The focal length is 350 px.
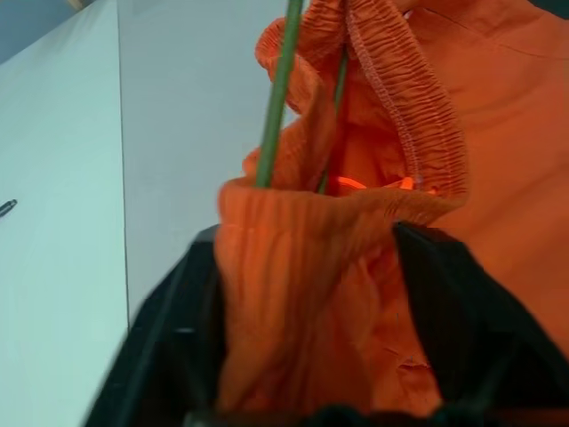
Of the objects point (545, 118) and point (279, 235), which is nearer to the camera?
point (279, 235)

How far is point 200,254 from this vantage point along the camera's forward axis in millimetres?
68

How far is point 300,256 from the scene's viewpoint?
0.064 metres

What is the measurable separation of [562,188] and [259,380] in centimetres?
20.8

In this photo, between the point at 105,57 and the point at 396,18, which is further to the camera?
the point at 105,57

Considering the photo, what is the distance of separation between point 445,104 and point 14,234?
0.451 m

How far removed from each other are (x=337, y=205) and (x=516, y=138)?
0.196 m

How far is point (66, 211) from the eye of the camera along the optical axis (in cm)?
37.4

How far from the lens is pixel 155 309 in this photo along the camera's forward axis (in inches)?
2.41

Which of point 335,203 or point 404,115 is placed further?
point 404,115

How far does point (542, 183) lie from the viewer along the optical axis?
7.69 inches

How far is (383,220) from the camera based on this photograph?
96mm

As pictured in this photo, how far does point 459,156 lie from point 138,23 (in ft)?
1.651

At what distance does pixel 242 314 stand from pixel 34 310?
1.182ft

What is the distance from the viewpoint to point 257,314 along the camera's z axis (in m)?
0.062

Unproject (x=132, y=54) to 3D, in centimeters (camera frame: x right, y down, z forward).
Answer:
(-19.4, -20.7, 45.1)

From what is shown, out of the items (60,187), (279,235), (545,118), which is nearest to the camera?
(279,235)

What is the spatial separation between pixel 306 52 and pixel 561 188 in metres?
0.165

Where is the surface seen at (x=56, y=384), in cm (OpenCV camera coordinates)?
(-18.6, 13.9, 28.8)

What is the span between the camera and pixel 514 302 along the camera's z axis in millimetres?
68

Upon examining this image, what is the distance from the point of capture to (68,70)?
0.500 metres

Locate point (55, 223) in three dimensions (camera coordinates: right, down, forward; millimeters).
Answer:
(-240, 9, 371)

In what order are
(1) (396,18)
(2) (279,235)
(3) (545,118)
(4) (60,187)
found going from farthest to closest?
(4) (60,187) > (3) (545,118) > (1) (396,18) > (2) (279,235)
